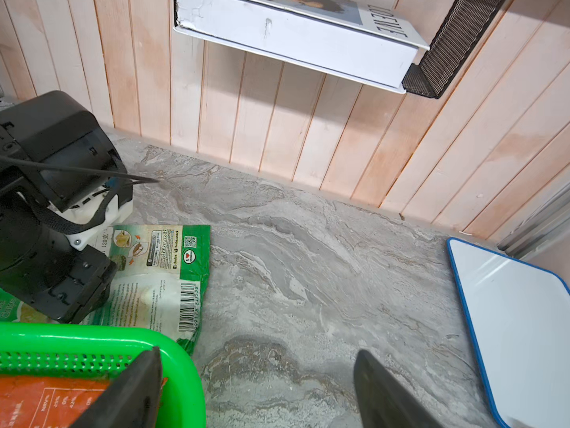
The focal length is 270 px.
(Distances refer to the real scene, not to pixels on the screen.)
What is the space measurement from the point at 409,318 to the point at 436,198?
27.8 cm

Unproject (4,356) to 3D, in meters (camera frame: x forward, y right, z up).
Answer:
(0.200, -0.236, -0.112)

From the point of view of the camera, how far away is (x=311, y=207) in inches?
21.32

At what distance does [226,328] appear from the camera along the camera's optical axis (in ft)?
1.130

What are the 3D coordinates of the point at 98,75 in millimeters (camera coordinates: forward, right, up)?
(503, -382, 265)

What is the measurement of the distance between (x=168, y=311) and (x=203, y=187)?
236 mm

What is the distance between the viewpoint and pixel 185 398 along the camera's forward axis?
20.5cm

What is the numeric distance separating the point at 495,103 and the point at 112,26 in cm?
67.8

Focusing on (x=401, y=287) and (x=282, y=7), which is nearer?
(x=282, y=7)

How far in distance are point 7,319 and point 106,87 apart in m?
0.439

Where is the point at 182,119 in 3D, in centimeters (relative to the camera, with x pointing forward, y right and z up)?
(54.3, -22.0, 18.7)

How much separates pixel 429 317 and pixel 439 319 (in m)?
0.017

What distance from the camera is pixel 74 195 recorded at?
18.4 centimetres

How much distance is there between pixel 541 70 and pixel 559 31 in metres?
0.047

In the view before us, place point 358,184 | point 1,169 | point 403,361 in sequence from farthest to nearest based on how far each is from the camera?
1. point 358,184
2. point 403,361
3. point 1,169

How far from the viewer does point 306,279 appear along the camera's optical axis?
427 mm

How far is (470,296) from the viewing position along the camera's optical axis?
18.73 inches

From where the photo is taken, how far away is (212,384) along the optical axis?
299 millimetres

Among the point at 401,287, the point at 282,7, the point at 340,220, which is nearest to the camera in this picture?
the point at 282,7

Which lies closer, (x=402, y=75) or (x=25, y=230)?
(x=25, y=230)

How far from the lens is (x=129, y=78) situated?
50.2 centimetres

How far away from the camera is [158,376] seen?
9.2 centimetres
